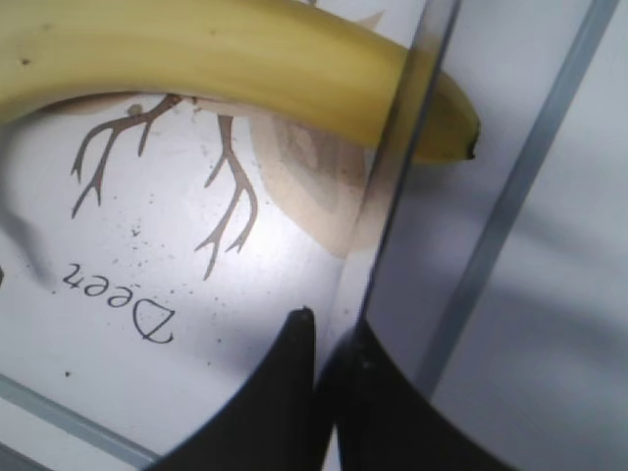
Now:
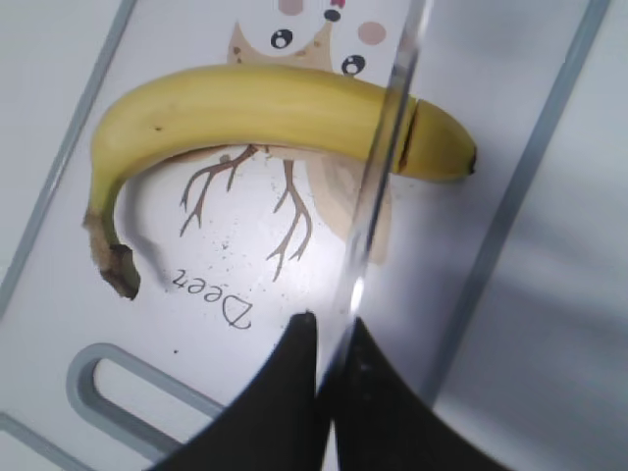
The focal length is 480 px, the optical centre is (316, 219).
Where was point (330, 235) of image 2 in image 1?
[281, 218]
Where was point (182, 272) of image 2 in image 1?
[75, 267]
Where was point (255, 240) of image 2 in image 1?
[179, 225]
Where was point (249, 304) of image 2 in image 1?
[171, 311]
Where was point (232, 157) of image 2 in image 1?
[145, 109]
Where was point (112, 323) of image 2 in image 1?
out of view
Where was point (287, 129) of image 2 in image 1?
[224, 71]
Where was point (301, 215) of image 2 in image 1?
[243, 191]
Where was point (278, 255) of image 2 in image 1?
[211, 245]
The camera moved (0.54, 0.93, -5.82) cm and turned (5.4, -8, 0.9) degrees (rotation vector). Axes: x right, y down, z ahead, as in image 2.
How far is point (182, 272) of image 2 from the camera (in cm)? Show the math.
Match in image 1: (75, 267)
Lens distortion: small
Corrected for the turn = (75, 267) rotated by (-5.4, 8, -0.9) degrees = (152, 312)
Parallax in y = 312 - 272 = 40 px
Pixels from centre = 312 - 219 = 93 px
Depth = (focal length * move down - pixels from centre * move ahead) / parallax = (480 * 0.93 - 93 * (-5.82)) / 40 = (446.4 - (-541.26)) / 40 = 987.66 / 40 = 24.7 cm
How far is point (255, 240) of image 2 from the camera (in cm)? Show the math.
Match in image 1: (179, 225)
Lens distortion: small
Corrected for the turn = (179, 225) rotated by (-5.4, 8, -0.9) degrees = (249, 271)
Parallax in y = 271 - 240 = 31 px
Pixels from centre = 271 - 219 = 52 px
Depth = (focal length * move down - pixels from centre * move ahead) / parallax = (480 * 0.93 - 52 * (-5.82)) / 31 = (446.4 - (-302.64)) / 31 = 749.04 / 31 = 24.2 cm
